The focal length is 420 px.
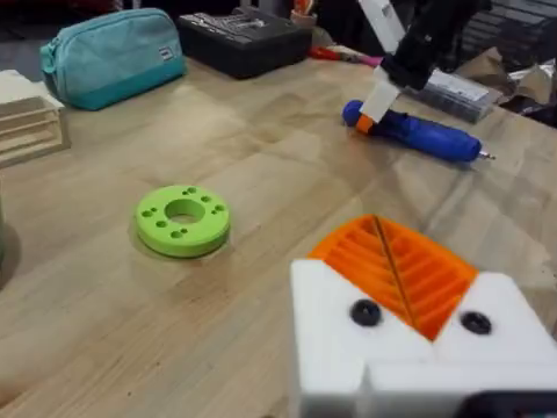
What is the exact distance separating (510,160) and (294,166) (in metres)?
0.370

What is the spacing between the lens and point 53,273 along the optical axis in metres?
0.342

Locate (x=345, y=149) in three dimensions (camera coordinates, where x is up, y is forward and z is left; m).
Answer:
(0.084, 0.600, -0.094)

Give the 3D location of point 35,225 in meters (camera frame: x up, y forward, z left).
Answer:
(-0.015, 0.378, 0.220)

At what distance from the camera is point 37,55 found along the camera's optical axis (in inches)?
54.56

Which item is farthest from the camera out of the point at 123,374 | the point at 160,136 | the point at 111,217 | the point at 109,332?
the point at 160,136

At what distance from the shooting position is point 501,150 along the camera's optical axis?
27.51 inches

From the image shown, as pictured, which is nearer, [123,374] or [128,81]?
[123,374]

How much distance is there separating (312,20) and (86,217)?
0.708m

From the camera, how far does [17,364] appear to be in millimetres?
278

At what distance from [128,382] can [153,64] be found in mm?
488

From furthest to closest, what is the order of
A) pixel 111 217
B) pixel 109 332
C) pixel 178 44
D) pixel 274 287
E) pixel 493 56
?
1. pixel 493 56
2. pixel 178 44
3. pixel 111 217
4. pixel 274 287
5. pixel 109 332

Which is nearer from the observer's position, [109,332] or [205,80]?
[109,332]

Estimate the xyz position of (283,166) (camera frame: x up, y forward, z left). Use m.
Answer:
(0.053, 0.534, -0.007)

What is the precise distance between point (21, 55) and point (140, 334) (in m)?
1.396

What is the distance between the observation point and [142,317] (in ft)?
1.065

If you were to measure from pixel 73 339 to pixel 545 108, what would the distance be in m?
1.604

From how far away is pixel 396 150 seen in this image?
63.0 cm

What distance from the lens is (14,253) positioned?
0.349m

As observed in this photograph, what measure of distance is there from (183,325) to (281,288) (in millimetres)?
92

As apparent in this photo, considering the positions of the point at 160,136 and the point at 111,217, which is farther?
the point at 160,136

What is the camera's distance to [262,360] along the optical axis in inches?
12.39

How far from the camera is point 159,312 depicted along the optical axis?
330 mm
